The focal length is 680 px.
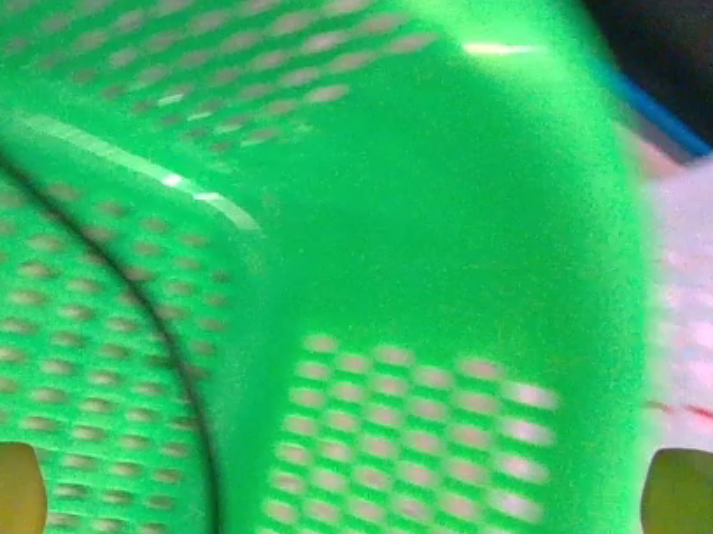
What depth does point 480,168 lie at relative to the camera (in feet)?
0.457

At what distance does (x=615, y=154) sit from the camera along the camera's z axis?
0.134m

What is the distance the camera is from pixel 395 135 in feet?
0.467

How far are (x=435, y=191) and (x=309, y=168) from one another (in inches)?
1.25

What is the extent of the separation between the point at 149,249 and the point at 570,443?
4.21 inches

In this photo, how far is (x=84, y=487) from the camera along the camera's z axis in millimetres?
160

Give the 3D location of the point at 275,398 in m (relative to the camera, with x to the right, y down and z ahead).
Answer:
(-0.021, 0.034, 0.181)

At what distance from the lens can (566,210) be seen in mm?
136

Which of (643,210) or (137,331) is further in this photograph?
(137,331)

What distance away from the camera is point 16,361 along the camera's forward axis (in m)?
0.150

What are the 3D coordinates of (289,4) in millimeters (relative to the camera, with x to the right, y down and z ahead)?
(-12, -47, 120)

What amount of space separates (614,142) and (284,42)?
0.067m

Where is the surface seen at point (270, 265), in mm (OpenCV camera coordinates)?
(-23, -1, 186)

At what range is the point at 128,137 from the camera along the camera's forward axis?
161mm

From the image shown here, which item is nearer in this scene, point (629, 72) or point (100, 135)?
point (100, 135)

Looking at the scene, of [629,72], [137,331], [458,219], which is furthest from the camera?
[629,72]

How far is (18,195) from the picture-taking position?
5.93 inches

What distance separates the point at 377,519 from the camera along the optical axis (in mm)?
155

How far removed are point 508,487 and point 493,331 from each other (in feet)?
0.103

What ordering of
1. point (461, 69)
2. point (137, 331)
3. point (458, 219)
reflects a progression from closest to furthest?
point (461, 69)
point (458, 219)
point (137, 331)

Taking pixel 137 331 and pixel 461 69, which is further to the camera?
pixel 137 331

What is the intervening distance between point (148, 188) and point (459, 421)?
0.093m

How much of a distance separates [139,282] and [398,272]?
0.064 metres
